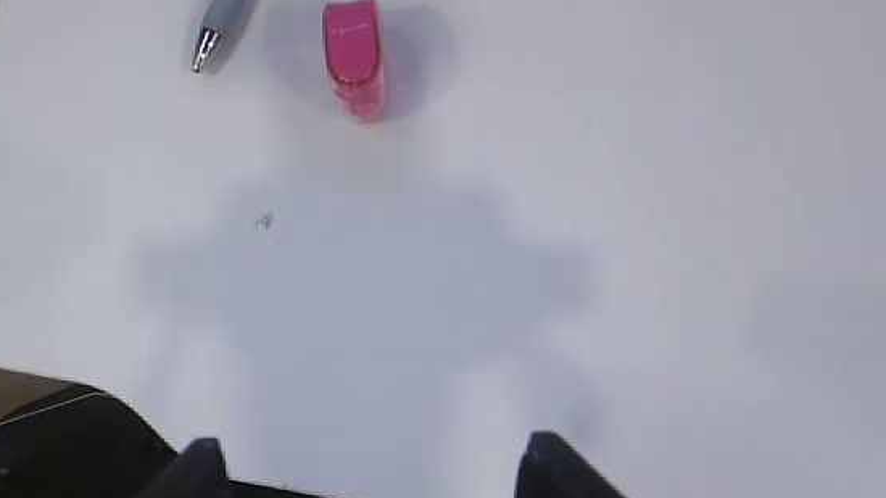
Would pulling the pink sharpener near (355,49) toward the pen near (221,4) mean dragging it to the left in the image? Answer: yes
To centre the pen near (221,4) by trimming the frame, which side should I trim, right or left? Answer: right
